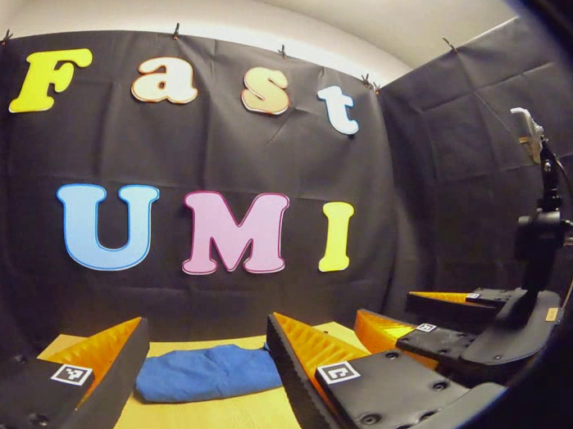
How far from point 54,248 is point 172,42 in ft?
3.297

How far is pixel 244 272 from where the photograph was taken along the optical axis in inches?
34.85

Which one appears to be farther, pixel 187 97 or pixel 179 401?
pixel 187 97

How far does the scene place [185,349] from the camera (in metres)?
0.741

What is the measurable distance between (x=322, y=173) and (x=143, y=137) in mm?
686

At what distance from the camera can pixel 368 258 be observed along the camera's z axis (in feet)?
3.647

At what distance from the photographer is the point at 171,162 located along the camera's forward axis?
770 mm

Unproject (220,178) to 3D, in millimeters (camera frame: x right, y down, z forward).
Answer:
(-215, -139, 843)

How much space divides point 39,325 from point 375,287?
1.388 meters

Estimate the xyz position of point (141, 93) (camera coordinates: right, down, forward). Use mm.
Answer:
(-470, -487, 714)

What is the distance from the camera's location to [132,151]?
0.706 metres

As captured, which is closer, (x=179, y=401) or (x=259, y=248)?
(x=179, y=401)

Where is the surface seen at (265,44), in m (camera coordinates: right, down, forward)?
(-0.030, -1.002, 1.110)

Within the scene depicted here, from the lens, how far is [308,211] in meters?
0.995

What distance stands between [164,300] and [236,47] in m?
1.177

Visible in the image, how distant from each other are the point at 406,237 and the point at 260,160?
78.4 cm

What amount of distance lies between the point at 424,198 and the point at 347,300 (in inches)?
23.92

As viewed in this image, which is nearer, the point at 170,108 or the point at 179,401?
the point at 179,401

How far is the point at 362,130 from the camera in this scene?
1.141 metres

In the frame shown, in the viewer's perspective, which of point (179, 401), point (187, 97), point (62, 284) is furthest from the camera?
point (187, 97)

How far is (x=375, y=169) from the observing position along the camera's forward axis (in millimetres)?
1143

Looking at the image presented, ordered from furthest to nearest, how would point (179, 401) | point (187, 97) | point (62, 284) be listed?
point (187, 97) > point (62, 284) > point (179, 401)

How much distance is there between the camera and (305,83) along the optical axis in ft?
3.414
